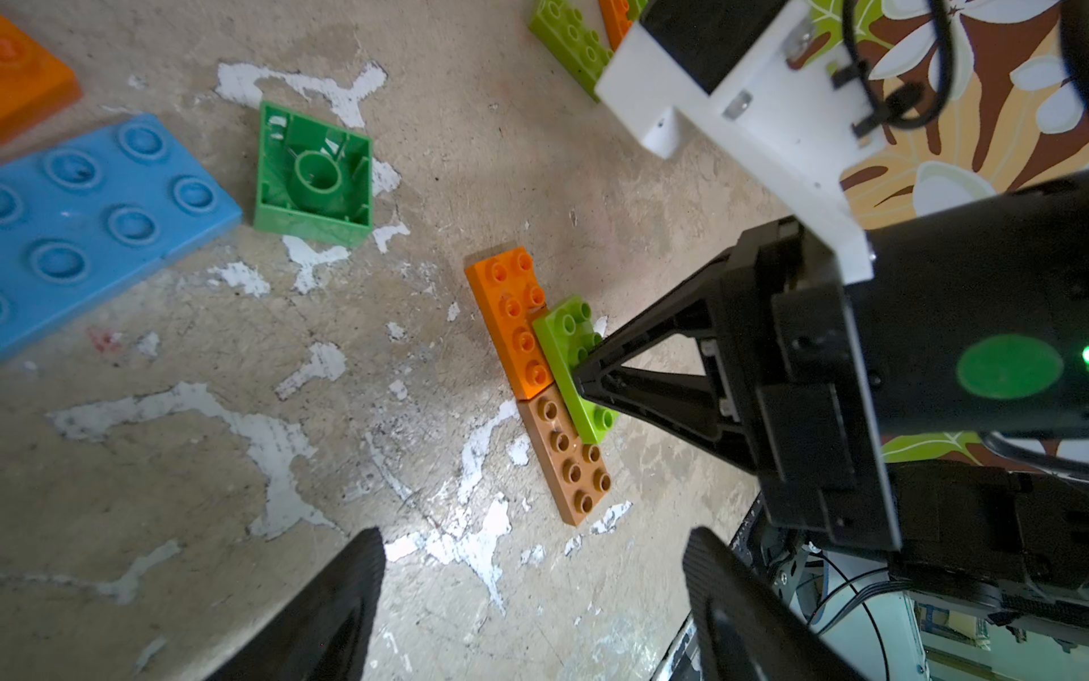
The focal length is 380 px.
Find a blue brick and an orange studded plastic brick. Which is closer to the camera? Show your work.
Blue brick: pixel (111, 204), depth ≈ 10.0 cm
Orange studded plastic brick: pixel (572, 464), depth ≈ 18.7 cm
Depths: 10.0 < 18.7
Answer: blue brick
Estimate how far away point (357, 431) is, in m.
0.139
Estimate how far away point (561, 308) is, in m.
0.185
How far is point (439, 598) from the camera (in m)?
0.150
